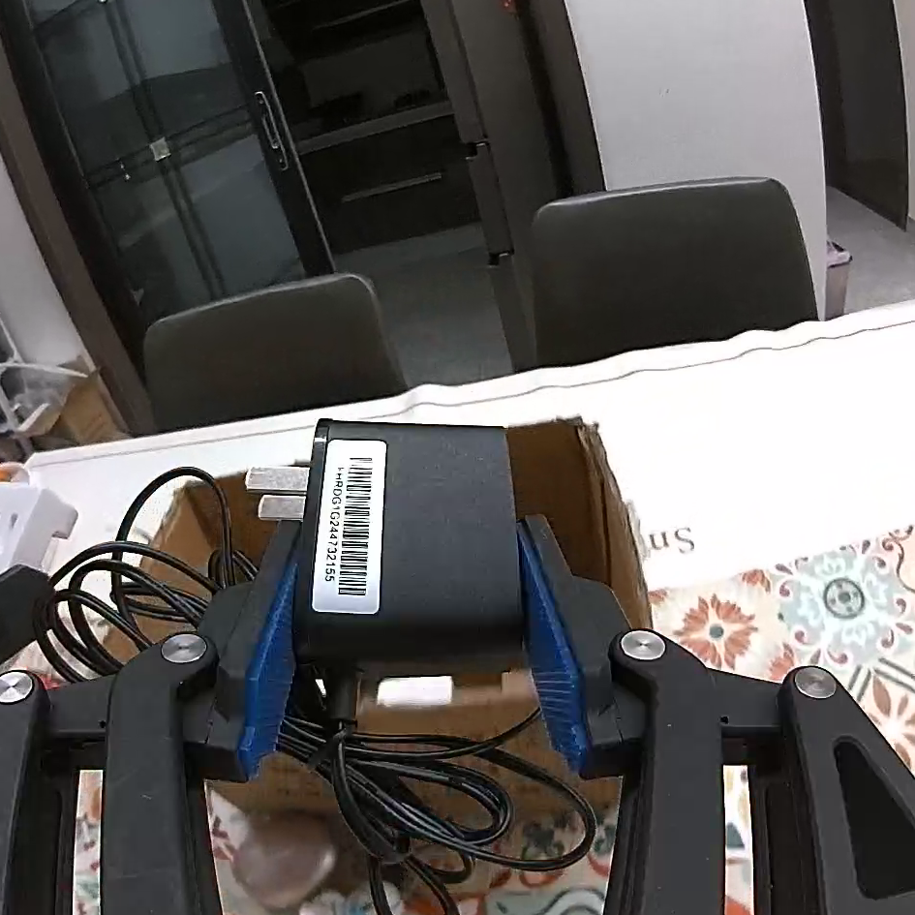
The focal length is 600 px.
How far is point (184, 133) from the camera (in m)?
1.429
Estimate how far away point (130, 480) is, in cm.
65.2
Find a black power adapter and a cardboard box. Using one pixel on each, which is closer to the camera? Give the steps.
Black power adapter: pixel (408, 545), depth ≈ 10.6 cm
Cardboard box: pixel (564, 480), depth ≈ 30.0 cm
Comparison: 10.6 < 30.0
Closer: black power adapter
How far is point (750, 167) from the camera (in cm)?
119.6
